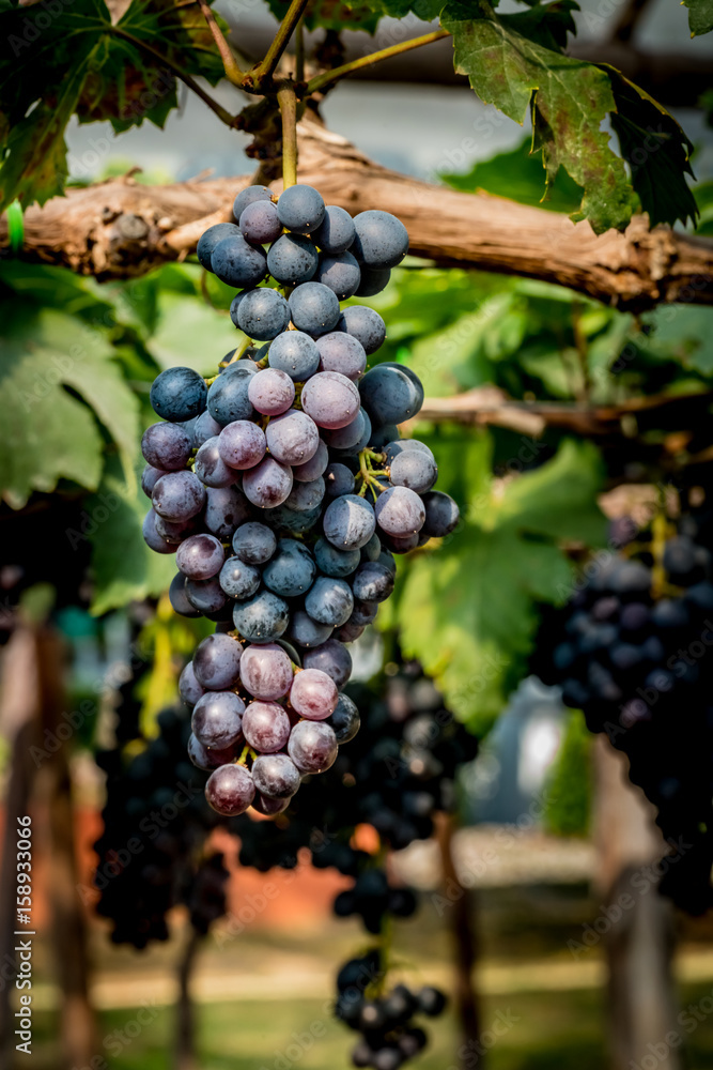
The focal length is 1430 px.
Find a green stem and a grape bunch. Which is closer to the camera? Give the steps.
Green stem: at (371, 60), depth ~ 55.7 cm
Grape bunch: at (288, 489), depth ~ 47.7 cm
Compare the depths: 47.7 < 55.7
Closer to the camera: grape bunch
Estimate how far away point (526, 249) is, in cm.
67.4
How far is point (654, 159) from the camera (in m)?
0.591
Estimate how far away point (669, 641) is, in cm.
81.2
